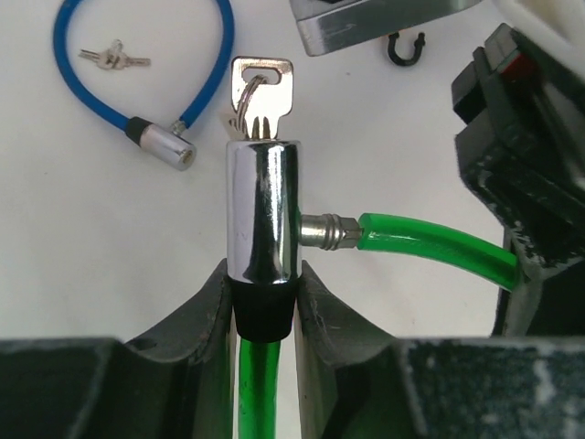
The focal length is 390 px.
Input: Which is farther away in this picture, pixel x=430, y=234 or pixel x=136, y=315?
Output: pixel x=136, y=315
Input: the depth at pixel x=483, y=256? Report lengths in mm. Number only.
Output: 132
Input: Distance of pixel x=211, y=121 from the lens? Report lengths in mm. Number only.
Output: 343
Input: How far is pixel x=570, y=196 from where the picture was taken? Report lengths in mm. Number only.
Output: 82
Input: Estimate how far from the lens pixel x=170, y=337 is. Report lengths in mm. Number only.
Output: 76
Input: the camera and pixel x=148, y=336 more than 100 millimetres apart?
Output: no
Input: Work out how far pixel x=430, y=234 is from pixel x=136, y=315. Report lengths in mm. Number only.
Output: 231
